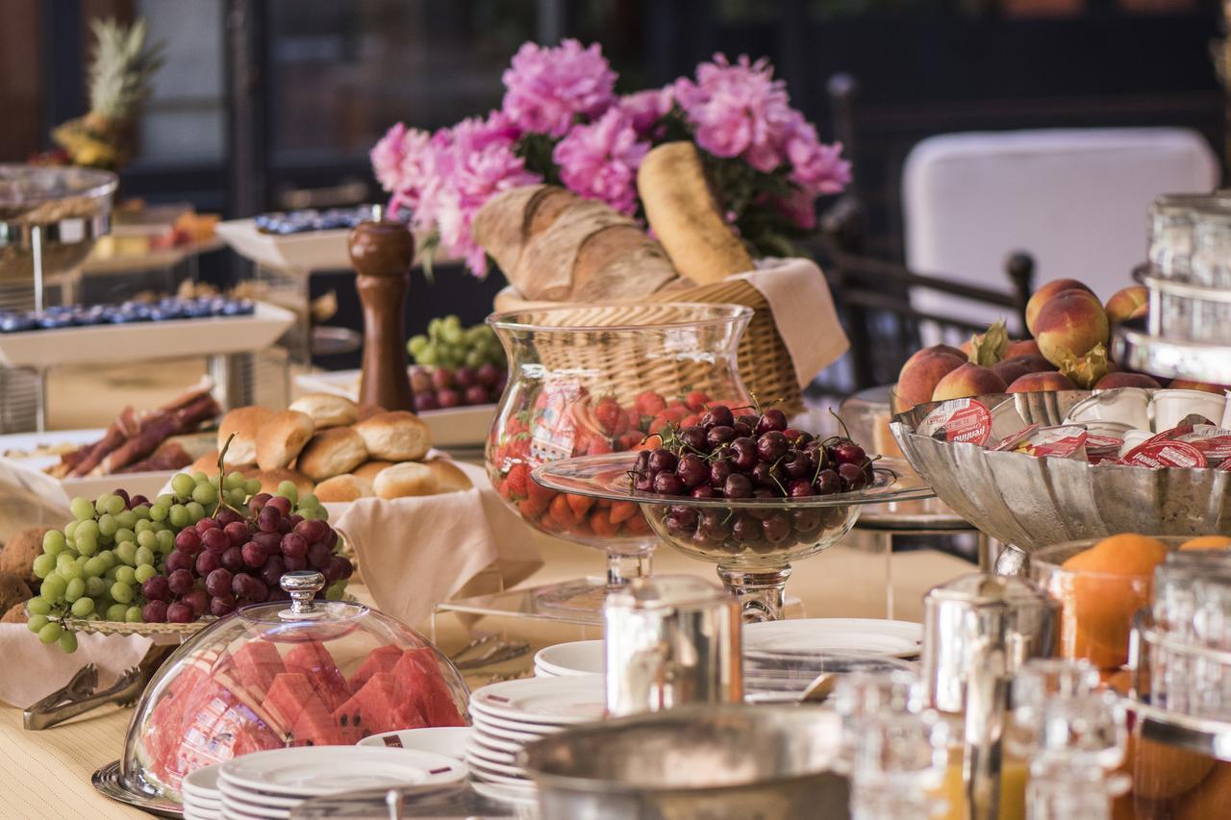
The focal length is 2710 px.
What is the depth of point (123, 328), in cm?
312.2
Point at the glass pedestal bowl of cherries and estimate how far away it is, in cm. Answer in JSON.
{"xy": [742, 494], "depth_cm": 196.7}
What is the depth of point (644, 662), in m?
1.567
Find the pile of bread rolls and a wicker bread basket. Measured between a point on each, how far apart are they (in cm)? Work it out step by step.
Pile of bread rolls: pixel (334, 450), depth ~ 247.2 cm
Wicker bread basket: pixel (754, 341), depth ~ 265.7 cm
Difference across the image ~ 40.6 cm
Depth difference = 265.7 - 247.2 = 18.5 cm
Straight-line distance = sqrt(difference across the image**2 + depth difference**2) = sqrt(40.6**2 + 18.5**2) = 44.6 cm
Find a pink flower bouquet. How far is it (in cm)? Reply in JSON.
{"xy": [612, 147], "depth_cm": 291.0}
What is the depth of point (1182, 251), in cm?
164.4
